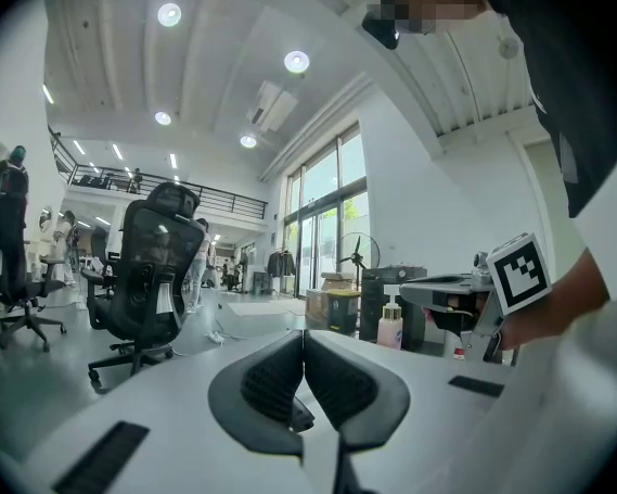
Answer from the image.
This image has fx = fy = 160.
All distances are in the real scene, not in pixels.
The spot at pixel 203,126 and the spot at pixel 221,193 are 2.72 metres apart.
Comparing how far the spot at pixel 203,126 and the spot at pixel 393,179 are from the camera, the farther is the spot at pixel 203,126.
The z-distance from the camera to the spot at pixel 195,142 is 5.12 metres.
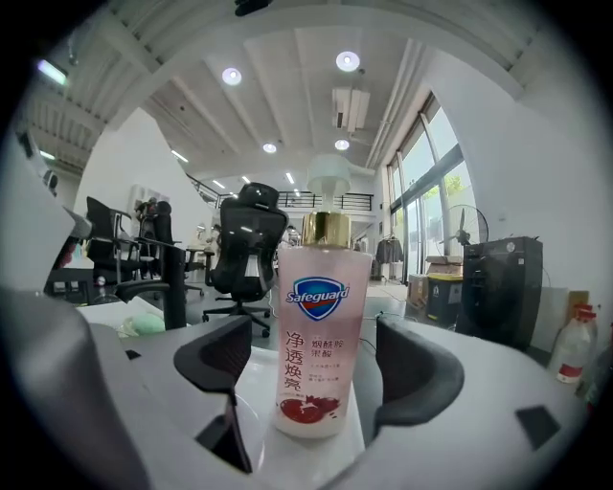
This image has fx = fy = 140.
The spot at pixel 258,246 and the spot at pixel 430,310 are 2.16 metres apart.
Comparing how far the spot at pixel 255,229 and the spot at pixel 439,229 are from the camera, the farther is the spot at pixel 439,229.
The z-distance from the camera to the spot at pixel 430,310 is 1.48 metres.
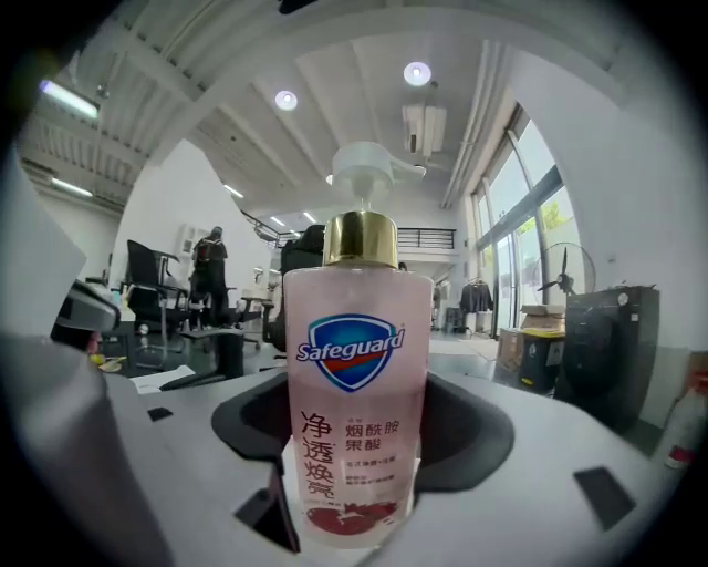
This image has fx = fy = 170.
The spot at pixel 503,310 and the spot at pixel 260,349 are 4.94 metres apart.
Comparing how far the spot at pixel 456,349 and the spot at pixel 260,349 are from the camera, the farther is the spot at pixel 456,349.
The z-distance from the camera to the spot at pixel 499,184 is 3.20 metres.
